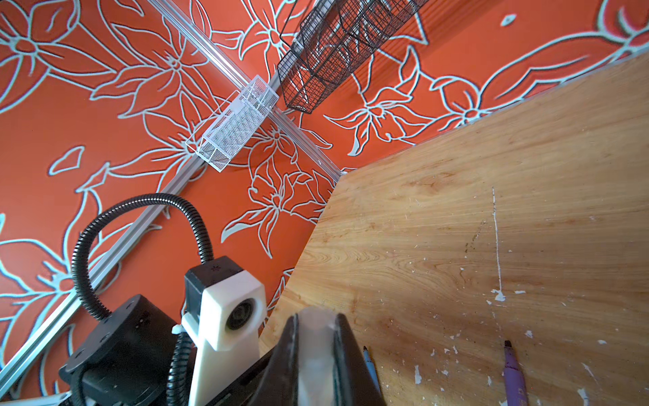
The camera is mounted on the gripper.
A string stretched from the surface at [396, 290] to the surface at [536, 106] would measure 39.2 centimetres.
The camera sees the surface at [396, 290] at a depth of 39.5 centimetres.
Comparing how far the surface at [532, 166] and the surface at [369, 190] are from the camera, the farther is the surface at [369, 190].
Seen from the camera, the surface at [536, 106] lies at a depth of 40.2 centimetres.
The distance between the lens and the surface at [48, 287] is 48.9 centimetres.
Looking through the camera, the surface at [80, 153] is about 54.8 centimetres away.
